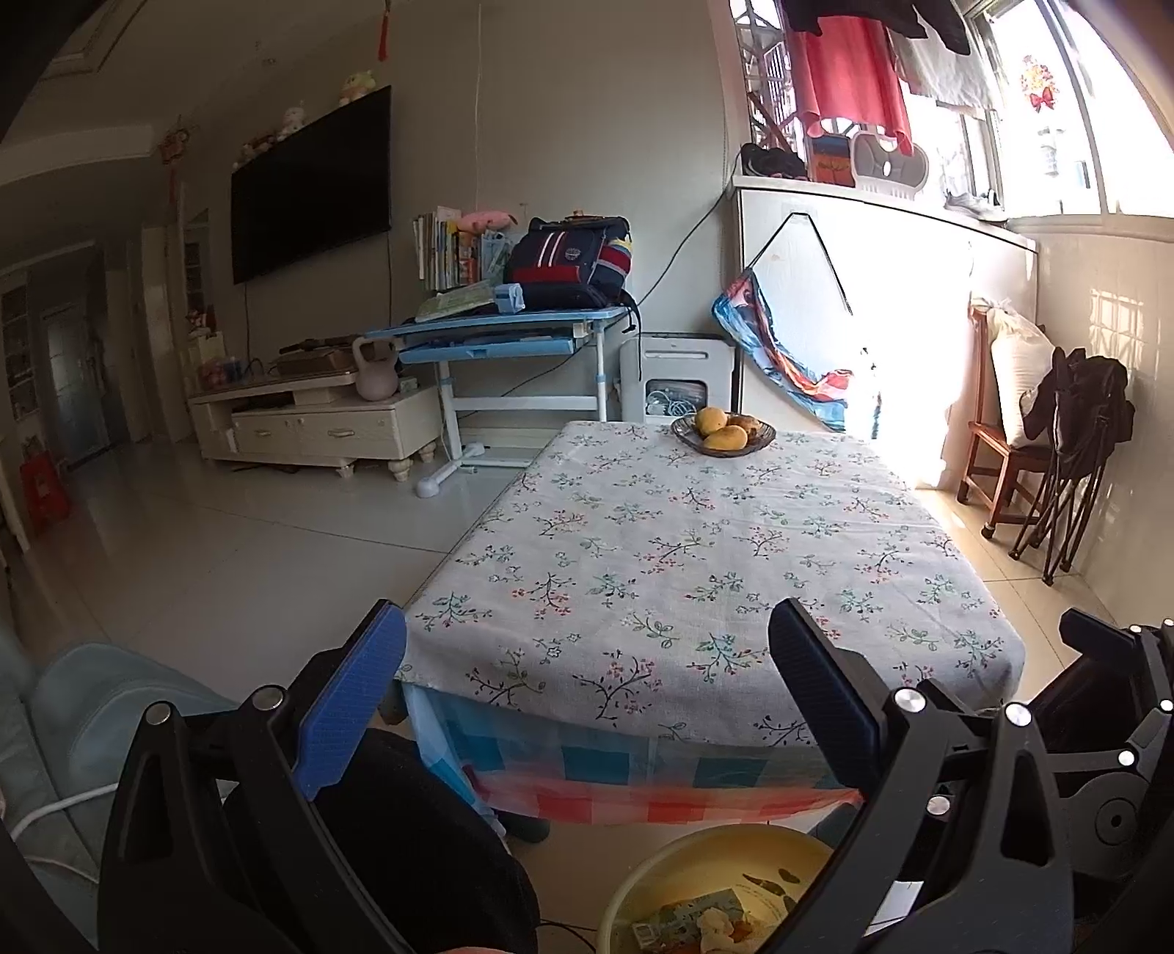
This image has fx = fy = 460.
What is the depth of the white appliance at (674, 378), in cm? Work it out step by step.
Actual size: about 35.0 cm
Opposite edges: (620, 377), (731, 380)
Size in pixels = sqrt((731 - 620)^2 + (380 - 377)^2) = 111 px
Depth = focal length * actual size / size in pixels = 460 * 35.0 / 111 = 145.0 cm
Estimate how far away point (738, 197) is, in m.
1.10
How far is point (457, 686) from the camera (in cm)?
29.4
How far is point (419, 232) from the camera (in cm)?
136.9
